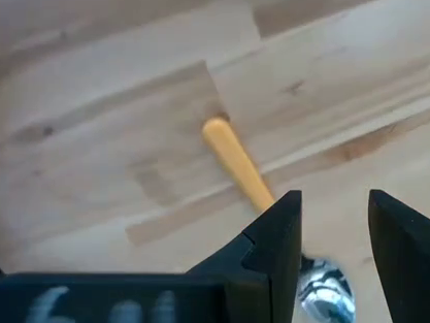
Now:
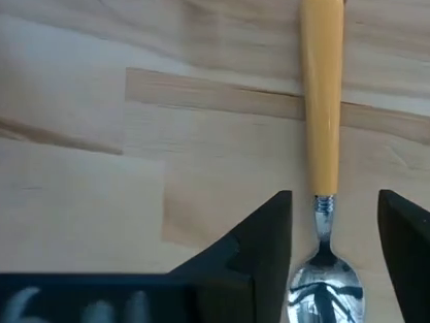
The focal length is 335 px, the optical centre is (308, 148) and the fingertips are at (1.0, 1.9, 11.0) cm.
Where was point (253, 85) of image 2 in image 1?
[204, 195]
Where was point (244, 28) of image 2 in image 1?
[179, 168]
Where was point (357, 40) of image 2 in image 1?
[252, 136]
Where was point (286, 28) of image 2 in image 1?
[203, 154]
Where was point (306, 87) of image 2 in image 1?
[236, 179]
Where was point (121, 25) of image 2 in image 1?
[107, 209]
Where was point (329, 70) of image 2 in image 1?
[243, 163]
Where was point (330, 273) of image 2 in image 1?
[313, 273]
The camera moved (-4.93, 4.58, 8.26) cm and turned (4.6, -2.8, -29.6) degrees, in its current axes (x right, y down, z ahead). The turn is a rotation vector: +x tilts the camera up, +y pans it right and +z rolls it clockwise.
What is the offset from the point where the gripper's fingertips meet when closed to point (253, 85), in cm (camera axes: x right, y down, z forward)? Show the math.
Match in image 1: (204, 195)
Lens distortion: small
With the camera's turn undone = (204, 195) rotated by (-4.6, 2.8, 29.6) degrees = (204, 167)
Disparity in y = 167 - 85 = 82 px
Pixels from centre = 167 - 148 = 19 px
Depth = (focal length * move down - pixels from centre * move ahead) / disparity = (335 * 4.58 - 19 * 8.26) / 82 = (1534.3 - 156.94) / 82 = 1377.36 / 82 = 16.8 cm
Right of the camera = (x - centre x) * depth / focal length = (253 - 308) * 16.8 / 335 = -2.8 cm
Down from the camera = (y - centre y) * depth / focal length = (85 - 148) * 16.8 / 335 = -3.2 cm
Offset = (right, down, depth) - fingertips = (-2.8, -3.2, 16.8) - (1.0, 1.9, 11.0) = (-3.8, -5.1, 5.8) cm
Would the fingertips close on that exact spot? no
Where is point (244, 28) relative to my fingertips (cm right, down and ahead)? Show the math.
Match in image 1: (179, 168)
Lens distortion: small
With the camera's turn undone = (179, 168) rotated by (-4.6, 2.8, 29.6) degrees = (197, 132)
Disparity in y = 132 - 28 = 104 px
Pixels from centre = 132 - 148 = -16 px
Depth = (focal length * move down - pixels from centre * move ahead) / disparity = (335 * 4.58 - (-16) * 8.26) / 104 = (1534.3 - (-132.16)) / 104 = 1666.46 / 104 = 16.0 cm
Right of the camera = (x - centre x) * depth / focal length = (244 - 308) * 16.0 / 335 = -3.1 cm
Down from the camera = (y - centre y) * depth / focal length = (28 - 148) * 16.0 / 335 = -5.7 cm
Offset = (right, down, depth) - fingertips = (-3.1, -5.7, 16.0) - (1.0, 1.9, 11.0) = (-4.1, -7.6, 5.0) cm
Would the fingertips close on that exact spot? no
